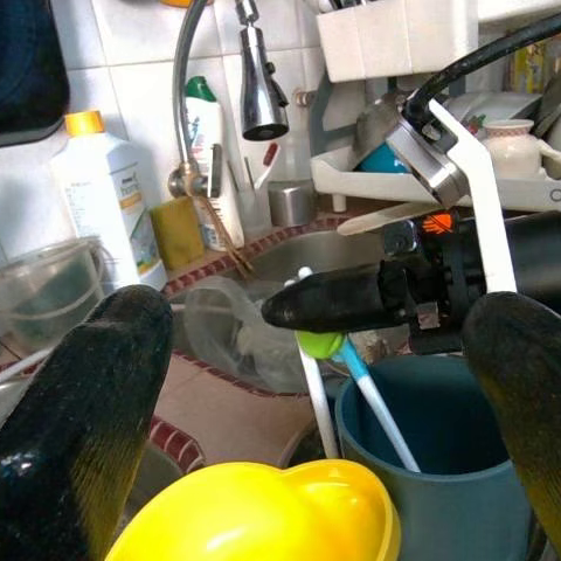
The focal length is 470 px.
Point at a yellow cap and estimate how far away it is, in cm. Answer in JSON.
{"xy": [88, 122], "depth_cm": 51.1}
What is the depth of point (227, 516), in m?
0.206
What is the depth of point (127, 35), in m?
0.606
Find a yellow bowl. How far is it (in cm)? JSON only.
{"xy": [326, 508], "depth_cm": 19.0}
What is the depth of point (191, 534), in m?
0.205
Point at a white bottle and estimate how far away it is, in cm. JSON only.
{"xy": [98, 168], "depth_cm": 50.6}
